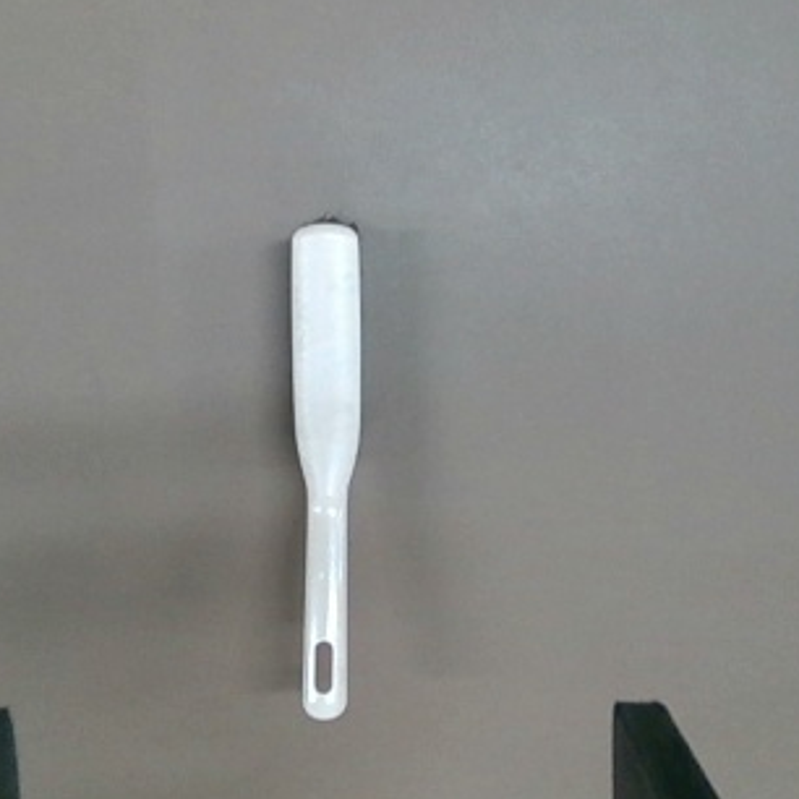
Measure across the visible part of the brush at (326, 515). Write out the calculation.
Real size ≈ 28.8 cm
Endpoints: (326, 223), (326, 719)
Size in pixels = 719 - 223 = 496 px
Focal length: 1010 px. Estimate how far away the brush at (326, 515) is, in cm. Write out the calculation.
Distance = focal length · real size / size in pixels = 1010 · 28.8 / 496 = 58.6 cm
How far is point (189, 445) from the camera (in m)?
0.631
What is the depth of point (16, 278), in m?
0.620
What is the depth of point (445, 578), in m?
0.641
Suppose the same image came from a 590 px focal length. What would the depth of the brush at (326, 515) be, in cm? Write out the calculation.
Distance = focal length · real size / size in pixels = 590 · 28.8 / 496 = 34.3 cm
